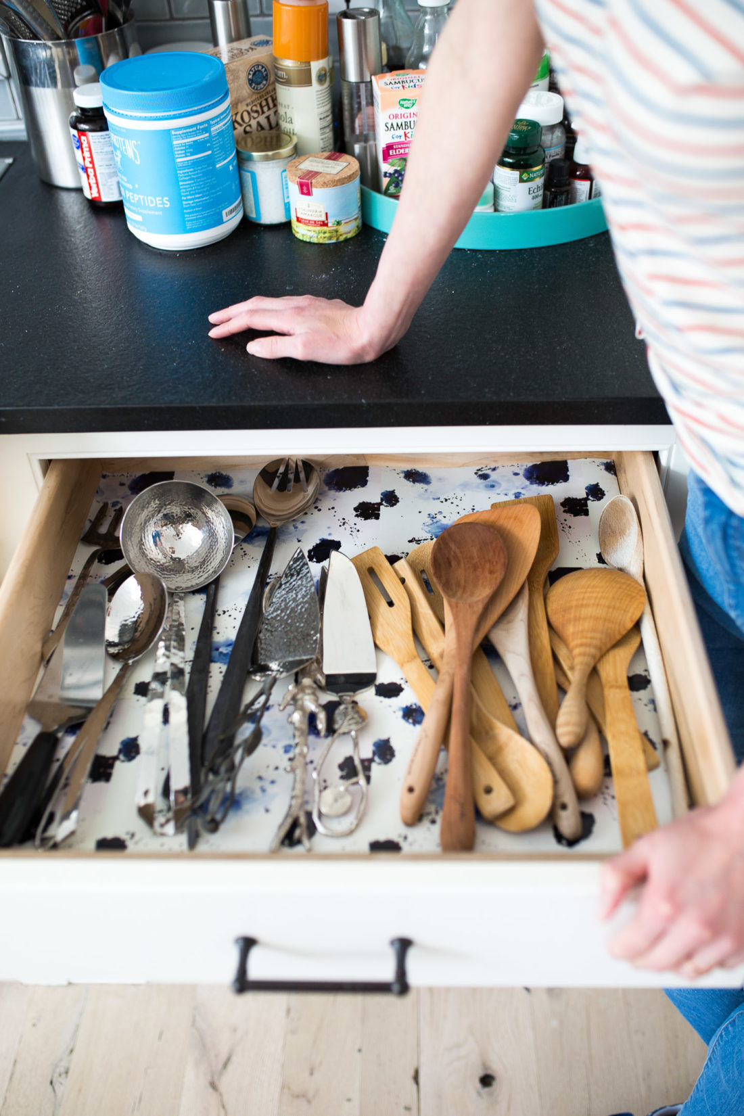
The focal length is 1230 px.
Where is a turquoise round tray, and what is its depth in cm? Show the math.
Pixel: (504, 224)
Edge pixels: (362, 216), (605, 229)
Span in the image = √((605 − 362)² + (229 − 216)²) = 243 px
True span ≈ 22.3 cm
Distance from the camera = focal length × true span / span in the image = 1230 × 22.3 / 243 = 112.9 cm
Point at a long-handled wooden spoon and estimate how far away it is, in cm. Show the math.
Pixel: (463, 613)
Edge pixels: (456, 849), (470, 523)
Span in the image = √((470 − 456)² + (849 − 523)²) = 326 px
True span ≈ 26.3 cm
Distance from the camera = focal length × true span / span in the image = 1230 × 26.3 / 326 = 99.2 cm
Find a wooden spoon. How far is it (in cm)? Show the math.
Pixel: (632, 563)
Edge pixels: (613, 498), (686, 810)
Span in the image = √((686 − 613)² + (810 − 498)²) = 320 px
True span ≈ 27.0 cm
Distance from the camera = focal length × true span / span in the image = 1230 × 27.0 / 320 = 103.8 cm
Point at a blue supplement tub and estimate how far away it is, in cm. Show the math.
Pixel: (174, 149)
Edge pixels: (156, 55), (192, 247)
Span in the image = √((192 − 156)² + (247 − 55)²) = 195 px
True span ≈ 16.7 cm
Distance from the camera = focal length × true span / span in the image = 1230 × 16.7 / 195 = 105.3 cm
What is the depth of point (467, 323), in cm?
105.2
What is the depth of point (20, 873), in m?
0.820
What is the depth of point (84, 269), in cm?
112.7
